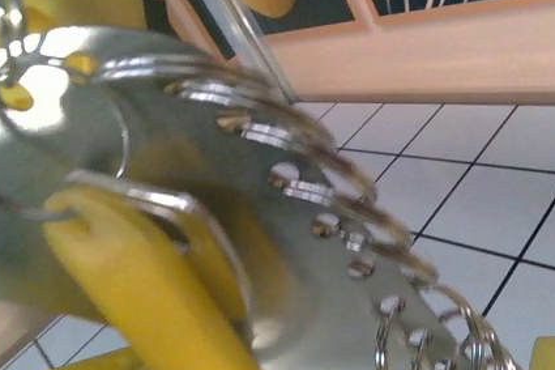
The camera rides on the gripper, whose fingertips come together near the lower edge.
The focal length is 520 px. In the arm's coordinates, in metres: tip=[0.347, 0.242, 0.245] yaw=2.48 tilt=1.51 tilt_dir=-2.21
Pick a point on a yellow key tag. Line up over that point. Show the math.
Yellow key tag: at (124, 262)
Where the gripper would land: below the picture
Gap right in the picture ≈ -0.017 m
Gap up in the picture ≈ -0.006 m (as if seen from straight overhead; perspective puts the point's pixel above the landing spot)
Picture right, in the arm's axes = (cos(yaw), sin(yaw)) = (cos(2.48), sin(2.48)) = (-0.789, 0.614)
Picture up, in the arm's axes = (-sin(yaw), cos(yaw)) = (-0.614, -0.789)
Move = gap right × picture right + gap up × picture up = -0.017 × (-0.789, 0.614) + (-0.006) × (-0.614, -0.789) = (0.017, -0.006) m
Goal = tip + move = (0.347, 0.242) + (0.017, -0.006) = (0.364, 0.236) m
Distance to move = √(0.017² + (-0.006)²) = 0.018 m
Already lined up (within 0.02 m)? 0.018 < 0.02, so yes
